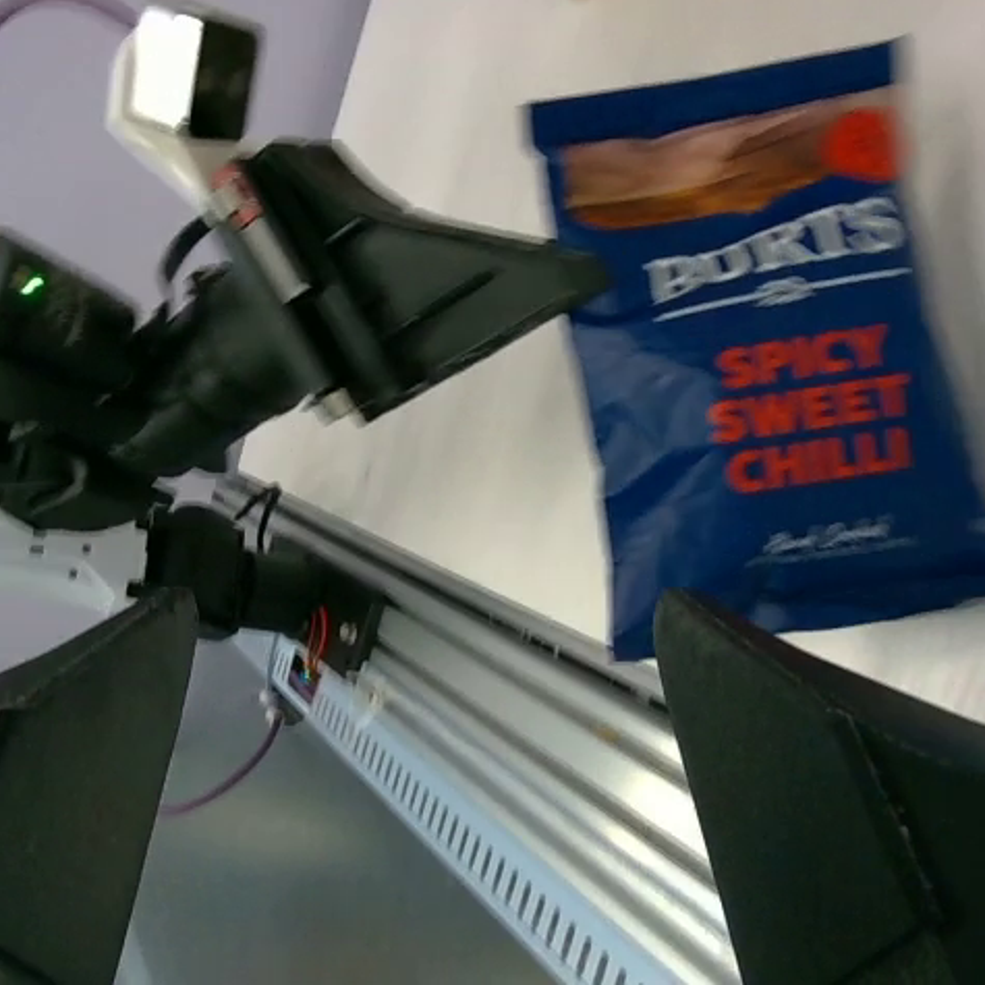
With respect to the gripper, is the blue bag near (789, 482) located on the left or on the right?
Right.
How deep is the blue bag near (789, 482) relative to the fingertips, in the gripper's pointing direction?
9.1 centimeters.
